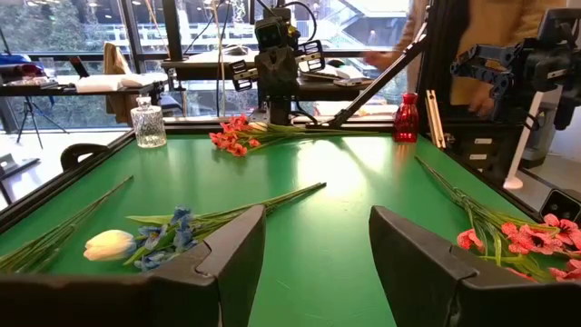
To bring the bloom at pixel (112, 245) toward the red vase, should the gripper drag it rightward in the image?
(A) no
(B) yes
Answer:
B
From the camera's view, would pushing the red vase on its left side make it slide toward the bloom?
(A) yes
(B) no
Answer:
B
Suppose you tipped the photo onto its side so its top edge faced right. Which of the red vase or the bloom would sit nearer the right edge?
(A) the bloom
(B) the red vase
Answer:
B
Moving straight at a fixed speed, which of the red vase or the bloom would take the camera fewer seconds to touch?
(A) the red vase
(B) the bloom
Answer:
B
